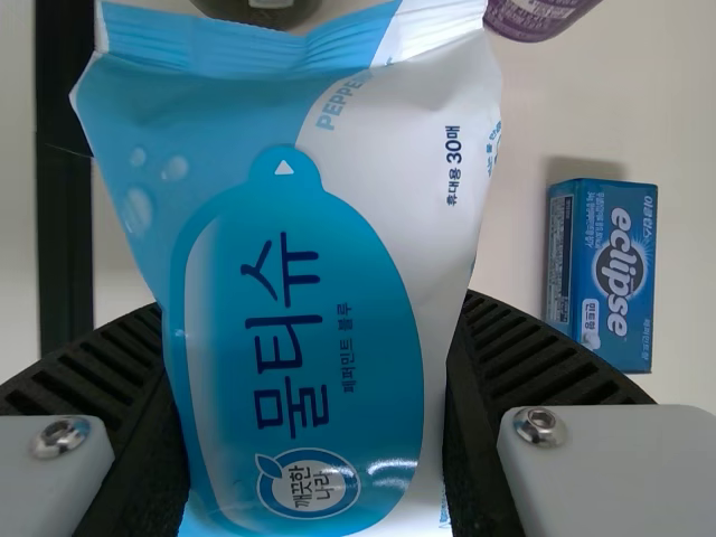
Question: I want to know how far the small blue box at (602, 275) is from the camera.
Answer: Somewhere near 172 mm.

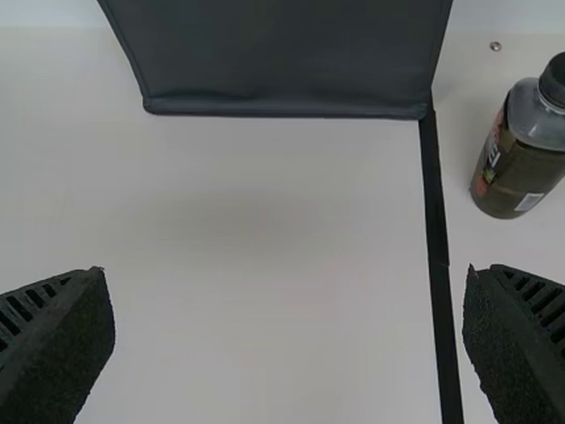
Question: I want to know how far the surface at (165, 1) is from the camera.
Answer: Somewhere near 434 mm.

